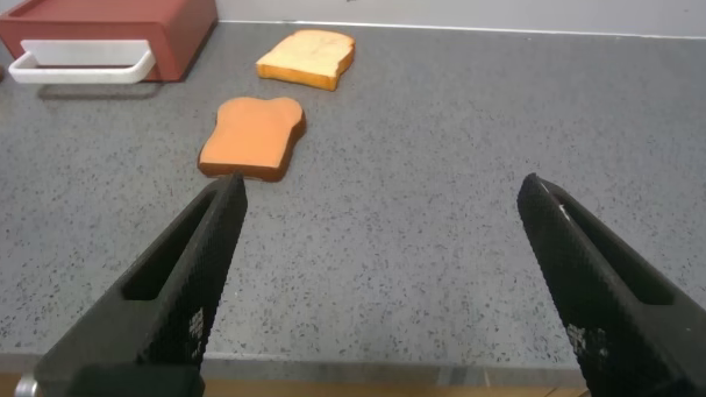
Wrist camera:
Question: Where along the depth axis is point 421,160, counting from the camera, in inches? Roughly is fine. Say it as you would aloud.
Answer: sixteen inches

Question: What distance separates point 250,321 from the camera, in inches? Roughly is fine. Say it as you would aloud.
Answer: eleven inches

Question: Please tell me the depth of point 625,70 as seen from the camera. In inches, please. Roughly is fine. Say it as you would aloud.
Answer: twenty-one inches

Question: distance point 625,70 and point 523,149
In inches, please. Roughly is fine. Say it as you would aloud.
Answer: eleven inches

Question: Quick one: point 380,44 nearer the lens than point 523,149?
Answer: no

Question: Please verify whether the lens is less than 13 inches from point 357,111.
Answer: no

